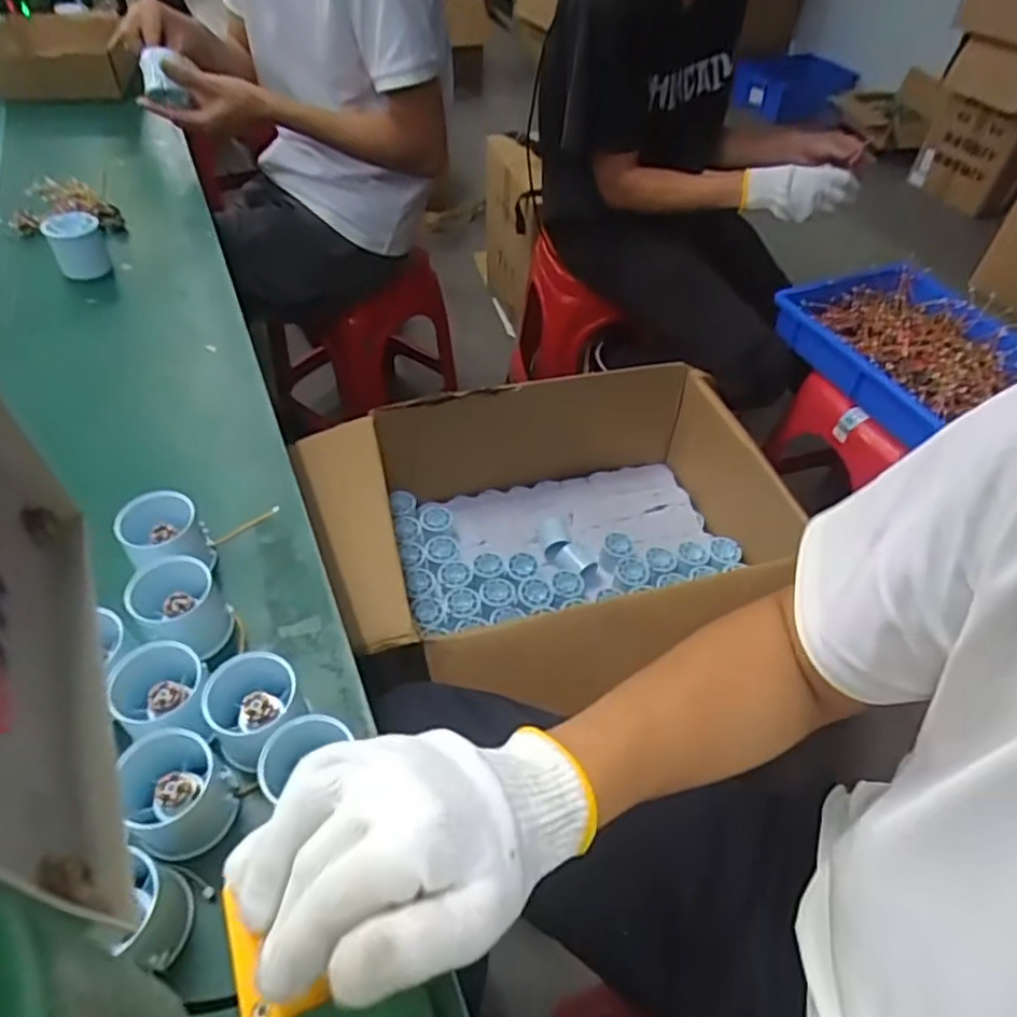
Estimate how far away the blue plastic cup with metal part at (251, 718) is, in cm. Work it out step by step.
Endpoints: (289, 663), (220, 750)
Real span: about 6.6 cm
Apparent span = sqrt((289 - 220)^2 + (750 - 663)^2) = 111 px
Focal length: about 670 px
Distance from the camera = focal length * real span / apparent span = 670 * 6.6 / 111 = 39.8 cm
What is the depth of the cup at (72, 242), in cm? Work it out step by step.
Endpoints: (65, 212), (89, 281)
Real span: about 8.3 cm
Apparent span = sqrt((89 - 65)^2 + (281 - 212)^2) = 73 px
Distance from the camera = focal length * real span / apparent span = 670 * 8.3 / 73 = 76.2 cm
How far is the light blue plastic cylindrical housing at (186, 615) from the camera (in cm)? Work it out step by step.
Endpoints: (124, 609), (233, 610)
Real span: about 7.1 cm
Apparent span = sqrt((233 - 124)^2 + (610 - 609)^2) = 109 px
Distance from the camera = focal length * real span / apparent span = 670 * 7.1 / 109 = 43.6 cm
